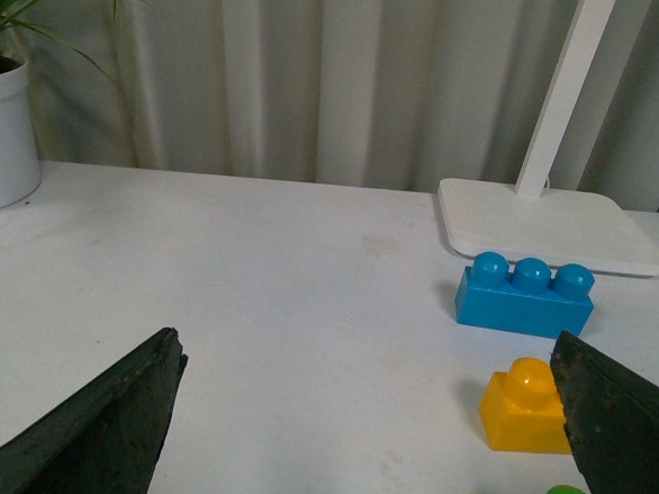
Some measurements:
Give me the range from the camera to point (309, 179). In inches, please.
Approximately 26.3 inches.
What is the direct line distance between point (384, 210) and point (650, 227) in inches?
Just about 12.8 inches.
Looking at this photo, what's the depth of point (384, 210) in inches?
Maybe 21.3 inches.
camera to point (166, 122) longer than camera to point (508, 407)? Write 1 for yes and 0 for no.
1
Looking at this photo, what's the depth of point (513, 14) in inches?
20.1 inches or so.
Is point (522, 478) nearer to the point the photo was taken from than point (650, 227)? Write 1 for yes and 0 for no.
1
